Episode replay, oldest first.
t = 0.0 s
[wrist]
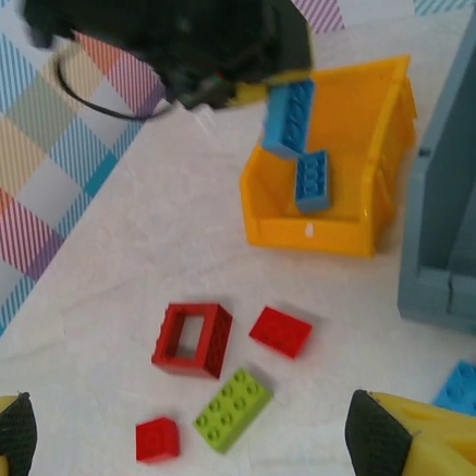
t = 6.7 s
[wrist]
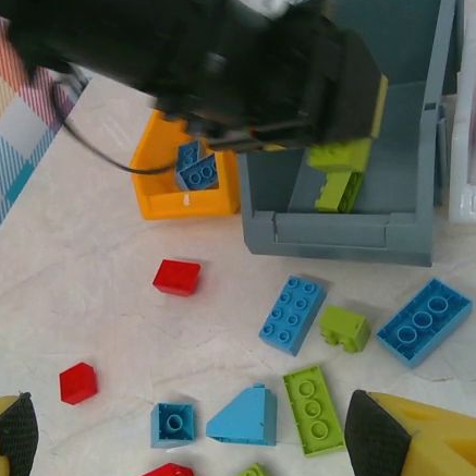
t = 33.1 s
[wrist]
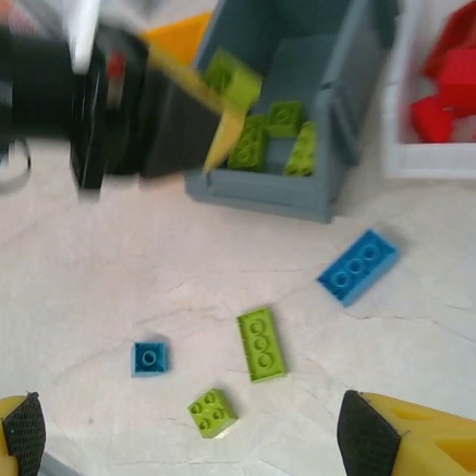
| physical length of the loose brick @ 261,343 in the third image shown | 62 mm. |
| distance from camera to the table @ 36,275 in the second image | 601 mm. |
